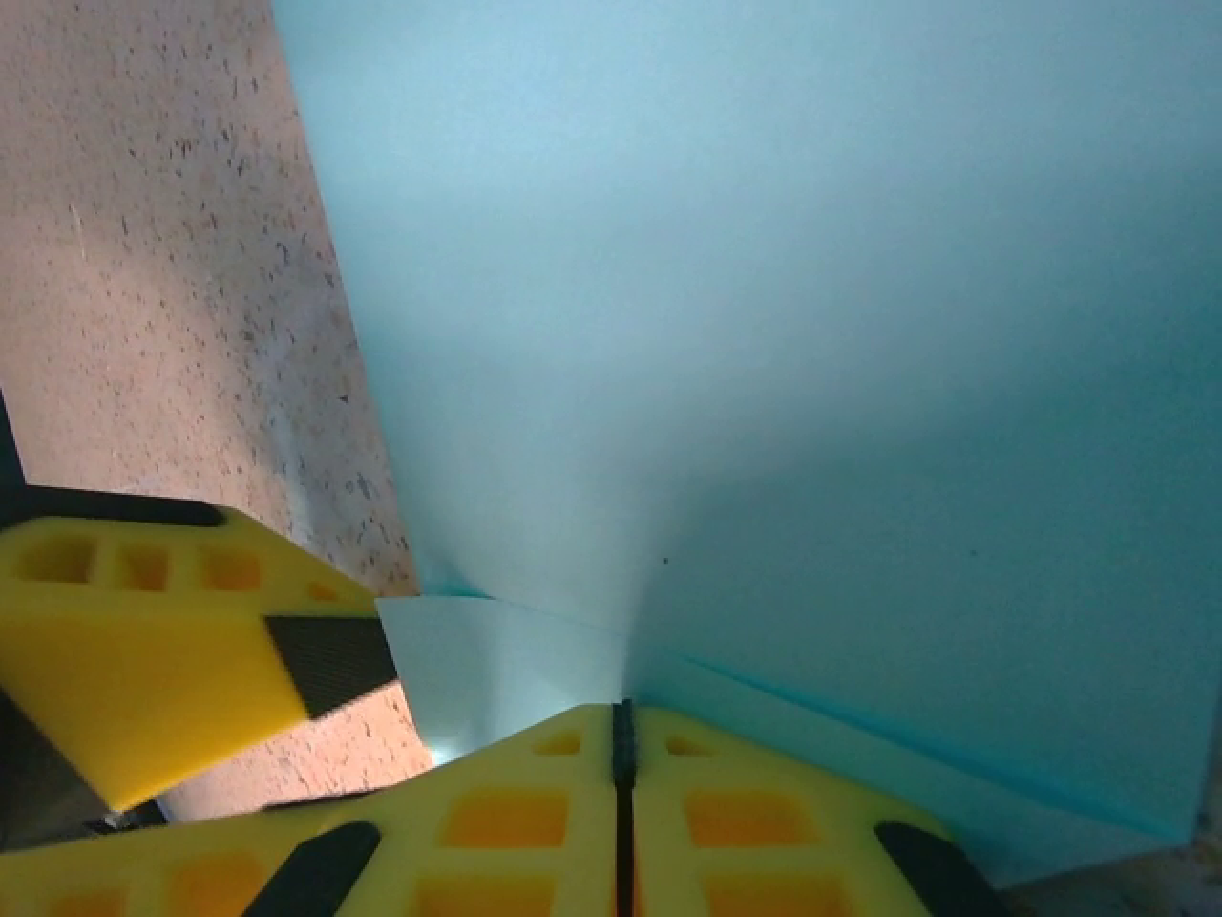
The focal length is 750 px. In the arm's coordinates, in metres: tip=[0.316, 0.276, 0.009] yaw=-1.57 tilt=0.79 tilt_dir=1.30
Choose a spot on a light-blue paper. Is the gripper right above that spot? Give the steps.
Light-blue paper: pixel (791, 325)
Where the gripper would land: (638, 735)
Offset right in the image ≈ 0.020 m
Offset up in the image ≈ 0.053 m
Image right, in the arm's axes = (cos(yaw), sin(yaw)) = (cos(-1.57), sin(-1.57)) = (0.001, -1.000)
Image up, in the arm's axes = (-sin(yaw), cos(yaw)) = (1.000, 0.001)
Move = offset right × image right + offset up × image up = 0.020 × (0.001, -1.000) + 0.053 × (1.000, 0.001) = (0.053, -0.020) m
Target = tip + move = (0.316, 0.276) + (0.053, -0.020) = (0.369, 0.256) m
Length of the move = √(0.053² + (-0.020)²) = 0.057 m
Lined up (within 0.02 m)? 0.057 ≥ 0.02, so no
